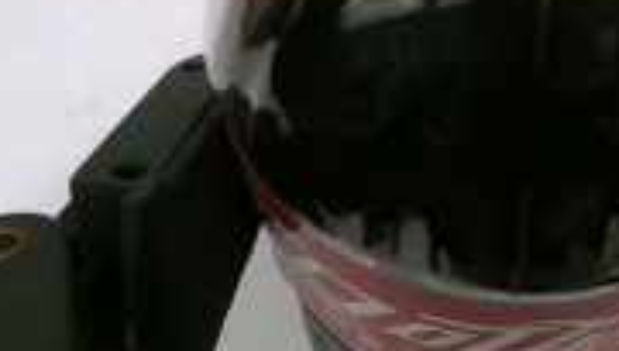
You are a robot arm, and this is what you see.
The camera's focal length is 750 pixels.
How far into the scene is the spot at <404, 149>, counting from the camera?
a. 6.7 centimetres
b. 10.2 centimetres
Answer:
a
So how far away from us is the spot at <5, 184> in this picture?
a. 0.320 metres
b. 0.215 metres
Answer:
b
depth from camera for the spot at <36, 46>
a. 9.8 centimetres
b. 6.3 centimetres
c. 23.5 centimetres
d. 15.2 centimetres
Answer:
c
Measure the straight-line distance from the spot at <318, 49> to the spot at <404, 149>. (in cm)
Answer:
1.2 centimetres.
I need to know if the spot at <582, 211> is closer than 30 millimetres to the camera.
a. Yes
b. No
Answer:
b
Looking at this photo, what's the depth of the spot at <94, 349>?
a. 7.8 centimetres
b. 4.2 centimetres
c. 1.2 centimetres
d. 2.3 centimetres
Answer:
a
